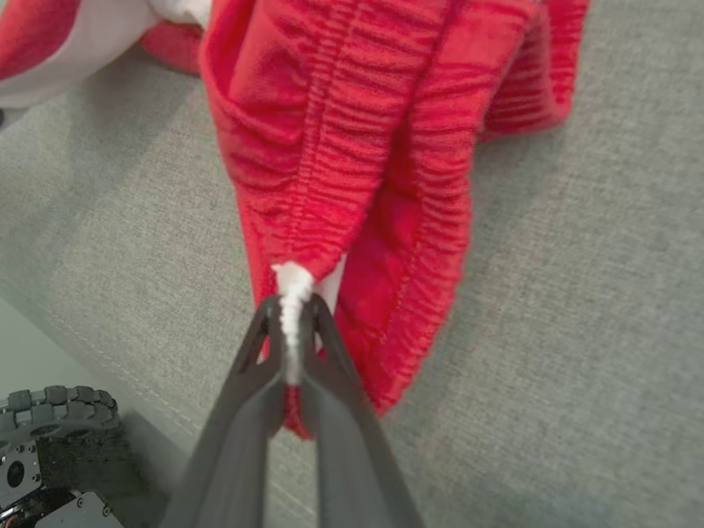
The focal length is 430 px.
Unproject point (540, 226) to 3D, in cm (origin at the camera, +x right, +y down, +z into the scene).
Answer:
(4.5, -0.9, 11.3)

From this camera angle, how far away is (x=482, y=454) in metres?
0.109

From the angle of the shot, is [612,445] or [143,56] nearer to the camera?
[612,445]

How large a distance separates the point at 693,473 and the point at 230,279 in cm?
12.5

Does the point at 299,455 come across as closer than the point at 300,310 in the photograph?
No

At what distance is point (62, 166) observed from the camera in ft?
0.624

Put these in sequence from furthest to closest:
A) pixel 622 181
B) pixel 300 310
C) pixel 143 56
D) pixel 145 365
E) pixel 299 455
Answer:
pixel 143 56 > pixel 145 365 > pixel 299 455 > pixel 622 181 > pixel 300 310

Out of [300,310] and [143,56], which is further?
[143,56]

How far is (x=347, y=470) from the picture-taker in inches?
2.42

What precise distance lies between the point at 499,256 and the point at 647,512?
0.061 meters

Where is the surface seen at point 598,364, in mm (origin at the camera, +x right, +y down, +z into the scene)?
(53, 22, 104)

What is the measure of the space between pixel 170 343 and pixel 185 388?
0.018 meters

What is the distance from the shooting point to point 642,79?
0.113 metres

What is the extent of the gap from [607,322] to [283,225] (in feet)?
0.246

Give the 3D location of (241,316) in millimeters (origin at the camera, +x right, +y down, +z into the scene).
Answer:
(-37, 18, 139)

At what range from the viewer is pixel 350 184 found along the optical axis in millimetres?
97

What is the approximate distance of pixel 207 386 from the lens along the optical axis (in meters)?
0.141

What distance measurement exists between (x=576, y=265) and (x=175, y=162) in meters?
0.137

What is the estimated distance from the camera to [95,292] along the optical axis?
0.171 m

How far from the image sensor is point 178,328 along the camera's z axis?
150mm

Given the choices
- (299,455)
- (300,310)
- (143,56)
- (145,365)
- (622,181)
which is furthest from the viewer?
(143,56)

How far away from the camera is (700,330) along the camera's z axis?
0.099m

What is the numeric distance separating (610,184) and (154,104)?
162 millimetres
